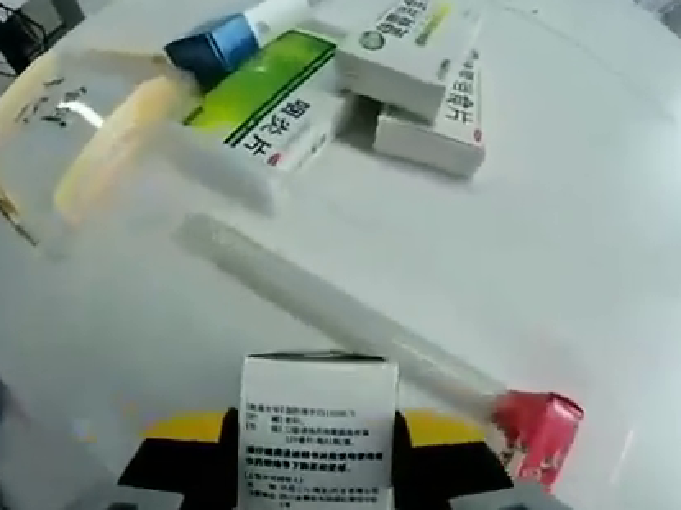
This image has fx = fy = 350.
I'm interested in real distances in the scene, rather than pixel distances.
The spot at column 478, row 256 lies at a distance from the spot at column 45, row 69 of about 440 millimetres.
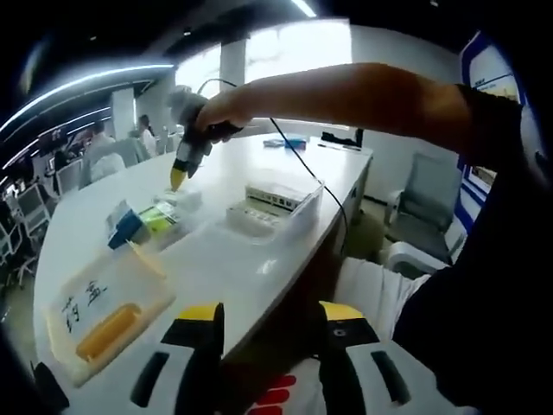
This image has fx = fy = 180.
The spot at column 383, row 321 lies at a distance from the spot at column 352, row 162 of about 798 millimetres.
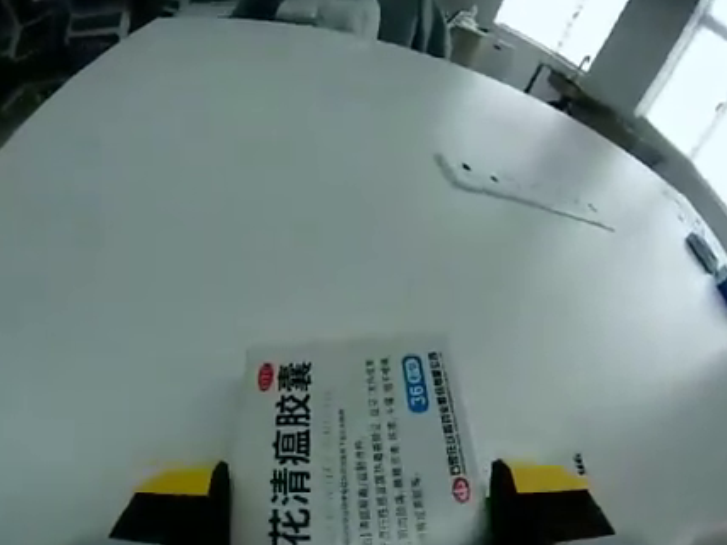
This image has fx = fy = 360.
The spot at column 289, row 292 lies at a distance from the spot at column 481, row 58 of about 3054 millimetres.
